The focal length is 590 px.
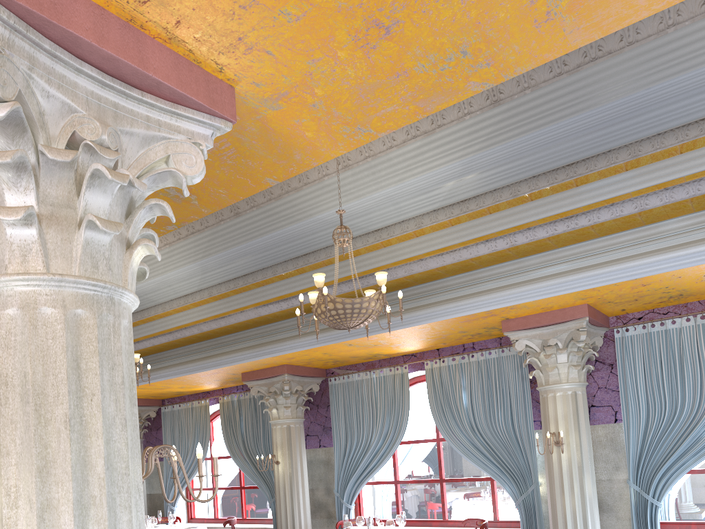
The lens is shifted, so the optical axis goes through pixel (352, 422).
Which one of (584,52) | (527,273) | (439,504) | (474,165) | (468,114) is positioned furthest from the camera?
(439,504)

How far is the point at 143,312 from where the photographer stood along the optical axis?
9499 mm

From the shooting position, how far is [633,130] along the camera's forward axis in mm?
5157

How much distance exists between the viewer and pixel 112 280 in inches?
87.2

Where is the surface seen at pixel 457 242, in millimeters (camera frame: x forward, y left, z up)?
(6406, -1141, 1965)

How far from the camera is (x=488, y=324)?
7.66 metres

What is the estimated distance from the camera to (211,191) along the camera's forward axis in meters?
3.37

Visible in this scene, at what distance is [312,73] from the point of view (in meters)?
2.40

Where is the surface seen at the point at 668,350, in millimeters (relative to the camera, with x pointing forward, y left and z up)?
(7245, -3879, 886)

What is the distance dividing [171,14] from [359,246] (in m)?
5.03

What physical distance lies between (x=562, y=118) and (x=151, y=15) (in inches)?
165

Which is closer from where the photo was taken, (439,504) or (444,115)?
(444,115)

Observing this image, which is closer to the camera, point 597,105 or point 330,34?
point 330,34

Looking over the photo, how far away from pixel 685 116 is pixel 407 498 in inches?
265

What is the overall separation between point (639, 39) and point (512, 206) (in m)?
1.72

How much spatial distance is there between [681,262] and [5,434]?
5.88 m

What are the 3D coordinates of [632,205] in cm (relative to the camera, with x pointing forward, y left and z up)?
(558, -265, 206)

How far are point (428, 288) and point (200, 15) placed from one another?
5700 millimetres

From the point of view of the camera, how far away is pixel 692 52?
4498mm

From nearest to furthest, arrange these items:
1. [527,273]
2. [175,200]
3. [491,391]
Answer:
[175,200] → [527,273] → [491,391]

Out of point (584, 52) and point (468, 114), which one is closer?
point (584, 52)

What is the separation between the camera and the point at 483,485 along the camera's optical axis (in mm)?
9315

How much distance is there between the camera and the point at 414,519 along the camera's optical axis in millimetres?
10064
